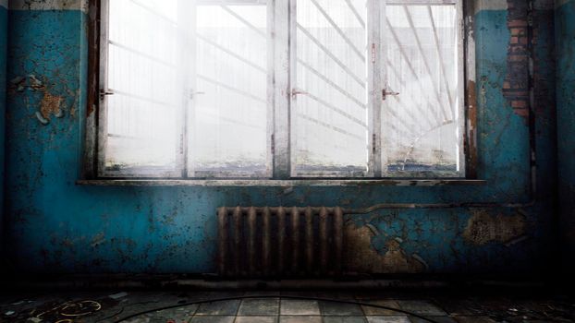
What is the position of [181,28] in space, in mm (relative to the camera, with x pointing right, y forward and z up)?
(-878, 2621, 1108)

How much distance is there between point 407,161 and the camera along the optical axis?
265 centimetres

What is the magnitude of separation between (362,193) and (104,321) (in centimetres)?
194

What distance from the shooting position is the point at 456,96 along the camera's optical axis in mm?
2627

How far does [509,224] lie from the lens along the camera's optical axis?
2482 mm

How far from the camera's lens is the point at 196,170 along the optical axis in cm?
262

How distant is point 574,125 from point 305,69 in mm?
2087

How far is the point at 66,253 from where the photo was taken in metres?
2.46

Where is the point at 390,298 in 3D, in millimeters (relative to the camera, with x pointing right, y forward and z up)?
(743, 2277, -989)

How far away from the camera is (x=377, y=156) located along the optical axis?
2635 mm

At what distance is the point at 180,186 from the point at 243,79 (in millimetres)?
1011

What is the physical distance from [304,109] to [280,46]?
55 centimetres

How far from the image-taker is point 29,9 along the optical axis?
2.49 m

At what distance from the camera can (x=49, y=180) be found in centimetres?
247

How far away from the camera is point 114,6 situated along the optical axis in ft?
8.68

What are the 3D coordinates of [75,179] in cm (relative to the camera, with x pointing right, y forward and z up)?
(-166, 248, -14)

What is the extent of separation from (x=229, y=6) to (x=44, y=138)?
71.4 inches

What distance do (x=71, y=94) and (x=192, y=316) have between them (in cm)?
193
